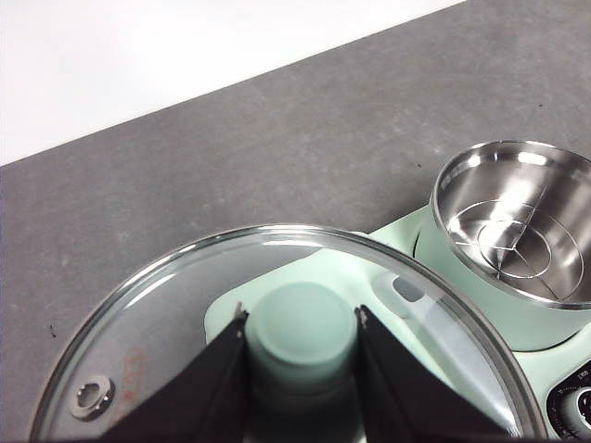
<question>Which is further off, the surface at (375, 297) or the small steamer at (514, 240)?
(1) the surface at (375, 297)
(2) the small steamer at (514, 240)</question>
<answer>(2) the small steamer at (514, 240)</answer>
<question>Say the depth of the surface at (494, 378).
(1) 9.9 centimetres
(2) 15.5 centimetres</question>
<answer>(2) 15.5 centimetres</answer>
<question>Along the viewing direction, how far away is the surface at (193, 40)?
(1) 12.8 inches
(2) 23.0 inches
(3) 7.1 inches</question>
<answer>(2) 23.0 inches</answer>
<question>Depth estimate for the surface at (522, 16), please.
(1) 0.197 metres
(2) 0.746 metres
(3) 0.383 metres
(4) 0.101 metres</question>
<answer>(2) 0.746 metres</answer>
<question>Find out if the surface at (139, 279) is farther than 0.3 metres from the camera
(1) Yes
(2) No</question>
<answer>(2) No</answer>
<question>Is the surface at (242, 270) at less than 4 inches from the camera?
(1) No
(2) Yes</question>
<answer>(1) No</answer>
